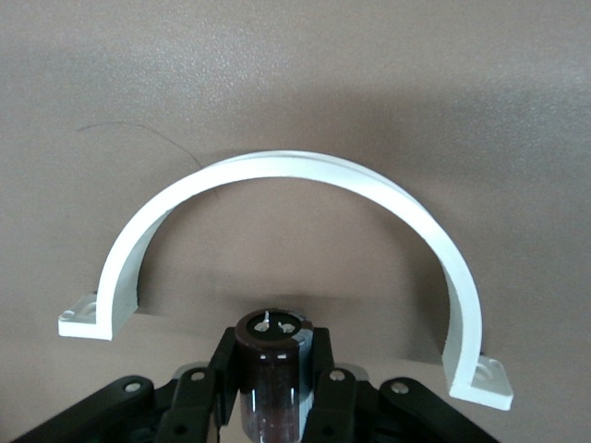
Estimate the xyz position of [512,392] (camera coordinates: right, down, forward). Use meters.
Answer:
(0.089, 0.070, 0.148)

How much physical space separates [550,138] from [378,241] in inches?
3.01

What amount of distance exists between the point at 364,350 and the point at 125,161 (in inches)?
5.53

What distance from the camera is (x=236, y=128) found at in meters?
0.145

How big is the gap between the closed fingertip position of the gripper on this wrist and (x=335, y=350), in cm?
3.1

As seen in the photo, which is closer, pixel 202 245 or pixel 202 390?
pixel 202 390

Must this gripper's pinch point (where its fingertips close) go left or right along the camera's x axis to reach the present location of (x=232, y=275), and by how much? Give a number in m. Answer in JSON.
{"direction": "left", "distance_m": 0.020}

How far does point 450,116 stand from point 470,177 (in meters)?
0.026

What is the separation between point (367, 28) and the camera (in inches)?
5.05

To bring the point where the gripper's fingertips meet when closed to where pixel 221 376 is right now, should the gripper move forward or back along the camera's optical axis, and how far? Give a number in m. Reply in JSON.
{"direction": "back", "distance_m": 0.039}

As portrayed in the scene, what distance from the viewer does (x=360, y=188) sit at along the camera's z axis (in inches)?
4.87

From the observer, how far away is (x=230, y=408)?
13.5 cm

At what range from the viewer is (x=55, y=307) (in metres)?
0.182

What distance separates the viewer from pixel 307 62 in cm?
13.4

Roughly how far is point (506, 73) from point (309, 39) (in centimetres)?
7.3

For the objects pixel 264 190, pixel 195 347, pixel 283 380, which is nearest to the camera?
pixel 283 380

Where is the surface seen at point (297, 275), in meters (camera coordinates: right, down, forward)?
(0.000, 0.023, 0.164)

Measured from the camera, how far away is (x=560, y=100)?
0.132 m

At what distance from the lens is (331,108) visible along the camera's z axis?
139mm

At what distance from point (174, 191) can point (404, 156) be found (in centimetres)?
9.0

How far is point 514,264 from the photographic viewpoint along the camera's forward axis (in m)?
0.154

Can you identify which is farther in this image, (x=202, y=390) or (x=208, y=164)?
(x=208, y=164)

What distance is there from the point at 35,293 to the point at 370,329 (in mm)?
169

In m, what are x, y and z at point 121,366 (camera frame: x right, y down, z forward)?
(-0.095, 0.076, 0.191)

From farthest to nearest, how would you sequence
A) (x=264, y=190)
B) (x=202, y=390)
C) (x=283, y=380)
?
(x=264, y=190), (x=283, y=380), (x=202, y=390)

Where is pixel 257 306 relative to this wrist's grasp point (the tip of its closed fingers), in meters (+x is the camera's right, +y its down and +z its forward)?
(-0.009, -0.023, 0.007)

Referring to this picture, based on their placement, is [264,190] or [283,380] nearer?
[283,380]
